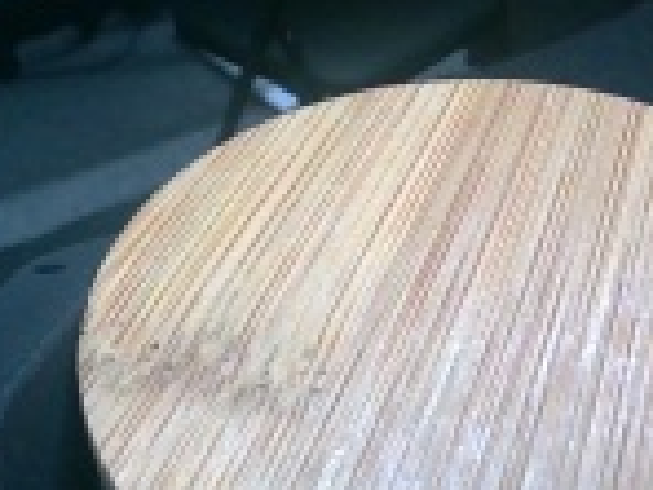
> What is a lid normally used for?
Covering or closing a container
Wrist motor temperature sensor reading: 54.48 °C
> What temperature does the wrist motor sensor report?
54.48 °C
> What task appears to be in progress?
Possibly handling or inspecting a round item
> Taking 100 mm as the threshold, is the bamboo lid at [496, 373] beyond it from the camera? Return a boolean.
false
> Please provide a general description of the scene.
A round, light-brown wooden disc with a striped grain fills much of the view and extends beyond the right and bottom edges. Behind it, the background is dark and blurred, with bluish-grey surfaces and a small pale object near the top of the disc.
